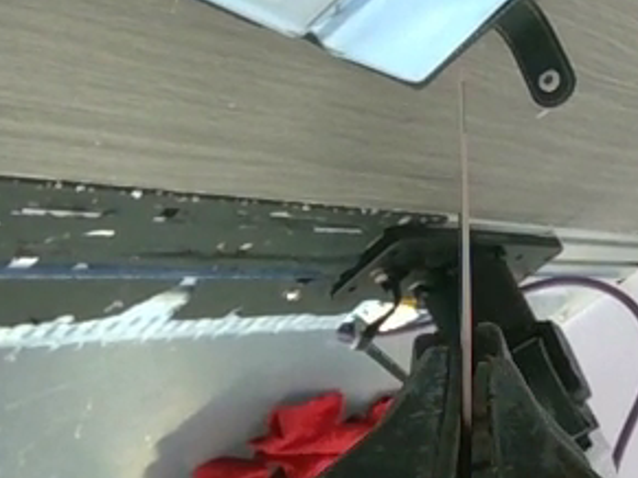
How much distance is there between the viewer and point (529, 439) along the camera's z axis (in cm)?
9.7

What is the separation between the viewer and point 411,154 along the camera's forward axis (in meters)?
0.49

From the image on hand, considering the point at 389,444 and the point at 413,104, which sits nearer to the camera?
the point at 389,444

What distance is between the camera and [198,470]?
0.82 metres

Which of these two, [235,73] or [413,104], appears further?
[413,104]

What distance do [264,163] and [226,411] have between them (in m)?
0.33

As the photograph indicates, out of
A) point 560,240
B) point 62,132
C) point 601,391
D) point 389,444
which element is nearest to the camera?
point 389,444

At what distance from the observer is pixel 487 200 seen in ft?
1.91

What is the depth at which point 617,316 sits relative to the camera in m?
0.88

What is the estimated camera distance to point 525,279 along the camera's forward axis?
2.447 feet

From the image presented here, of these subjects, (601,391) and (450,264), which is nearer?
(450,264)

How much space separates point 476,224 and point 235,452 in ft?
1.10

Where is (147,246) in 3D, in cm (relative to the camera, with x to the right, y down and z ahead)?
(-7.8, 0.4, 46.5)

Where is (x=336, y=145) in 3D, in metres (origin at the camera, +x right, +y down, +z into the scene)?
(0.010, -0.044, 0.452)

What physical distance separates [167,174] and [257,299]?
15.9cm

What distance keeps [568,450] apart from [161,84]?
11.48 inches

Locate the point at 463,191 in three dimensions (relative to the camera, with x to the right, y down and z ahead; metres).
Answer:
(0.087, -0.028, 0.555)

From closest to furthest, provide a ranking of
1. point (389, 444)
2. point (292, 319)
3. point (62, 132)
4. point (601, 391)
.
point (389, 444)
point (62, 132)
point (292, 319)
point (601, 391)

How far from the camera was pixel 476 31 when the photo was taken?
0.39m

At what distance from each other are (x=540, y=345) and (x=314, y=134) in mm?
220

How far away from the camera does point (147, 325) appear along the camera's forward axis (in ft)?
1.74

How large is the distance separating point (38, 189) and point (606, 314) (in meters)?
0.63

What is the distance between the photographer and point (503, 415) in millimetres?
105
